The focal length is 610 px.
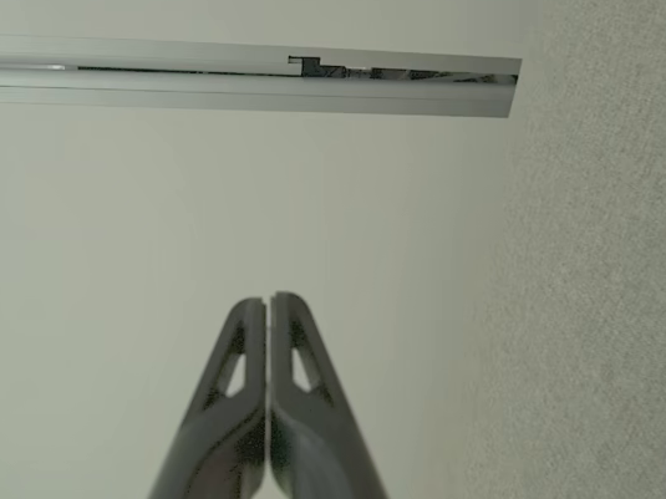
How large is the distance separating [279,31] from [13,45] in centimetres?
28.5

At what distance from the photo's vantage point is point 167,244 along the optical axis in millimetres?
742

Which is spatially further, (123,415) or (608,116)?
(123,415)

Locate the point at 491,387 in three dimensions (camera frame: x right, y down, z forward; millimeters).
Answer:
(93, 82, 377)

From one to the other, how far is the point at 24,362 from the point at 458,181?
61.5 centimetres

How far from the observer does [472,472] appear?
39.9cm

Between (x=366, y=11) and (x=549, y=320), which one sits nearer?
(x=549, y=320)

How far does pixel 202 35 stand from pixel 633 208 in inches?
20.46

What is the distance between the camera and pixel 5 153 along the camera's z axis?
0.672m

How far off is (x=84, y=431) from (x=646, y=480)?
0.807 m

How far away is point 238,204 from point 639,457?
56.5cm

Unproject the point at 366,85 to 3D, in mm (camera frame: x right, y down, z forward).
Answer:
(35, -181, 687)

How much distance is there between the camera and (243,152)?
70.6cm

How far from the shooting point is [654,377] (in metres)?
0.224

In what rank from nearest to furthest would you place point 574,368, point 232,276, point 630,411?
point 630,411 < point 574,368 < point 232,276

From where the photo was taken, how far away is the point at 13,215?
2.312 ft

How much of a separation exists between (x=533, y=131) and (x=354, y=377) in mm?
545

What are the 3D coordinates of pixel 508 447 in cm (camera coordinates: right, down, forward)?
(9.3, 10.6, 33.9)

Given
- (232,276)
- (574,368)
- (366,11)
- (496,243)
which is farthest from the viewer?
(232,276)

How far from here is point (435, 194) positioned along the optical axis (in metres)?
0.748

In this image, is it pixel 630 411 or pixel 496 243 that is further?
pixel 496 243

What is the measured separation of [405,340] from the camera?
0.825 meters

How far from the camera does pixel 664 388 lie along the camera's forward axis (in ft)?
0.717
